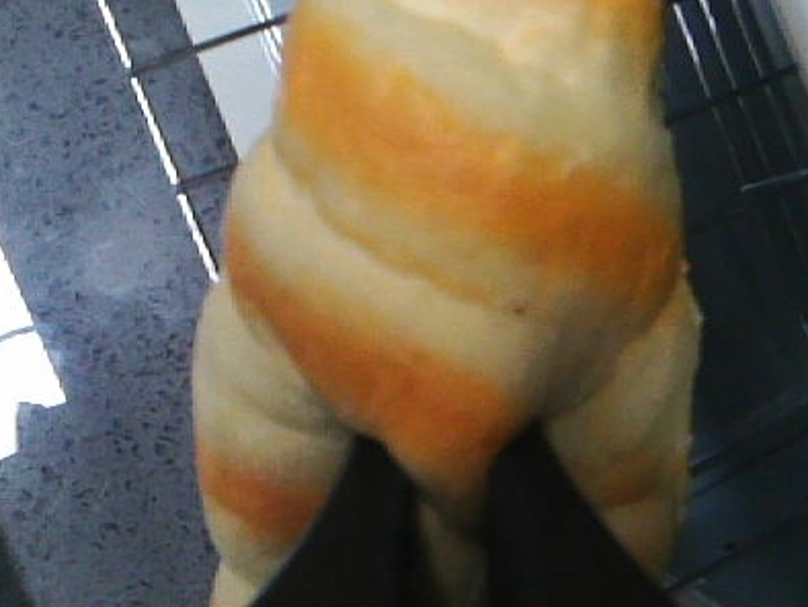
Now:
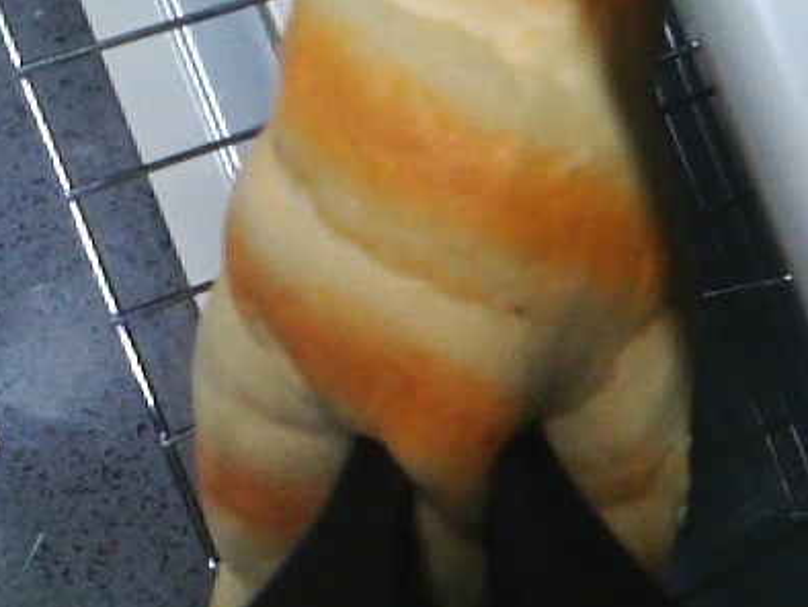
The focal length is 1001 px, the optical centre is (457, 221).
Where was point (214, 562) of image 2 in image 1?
hidden
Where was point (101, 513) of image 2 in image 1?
[167, 393]
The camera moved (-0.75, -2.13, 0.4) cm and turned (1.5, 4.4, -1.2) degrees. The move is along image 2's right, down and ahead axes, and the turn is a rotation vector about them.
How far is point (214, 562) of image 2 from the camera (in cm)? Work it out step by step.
Same point in image 1: hidden, so can't triangulate
Depth by eye ≈ 23.2 cm
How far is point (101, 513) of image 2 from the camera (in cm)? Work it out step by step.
Same point in image 1: (167, 393)
Lens distortion: small
Without the rotation = (167, 393) rotated by (-1.5, -4.4, 1.2) degrees = (76, 418)
Shift in y = 418 - 513 = -95 px
Pixels from centre = 418 - 221 = 197 px
Depth = (focal length · move down - pixels from centre · move ahead) / shift = (1001 · (-2.13) - 197 · 0.4) / (-95) = (-2132.13 - 78.8) / (-95) = -2210.93 / (-95) = 23.3 cm
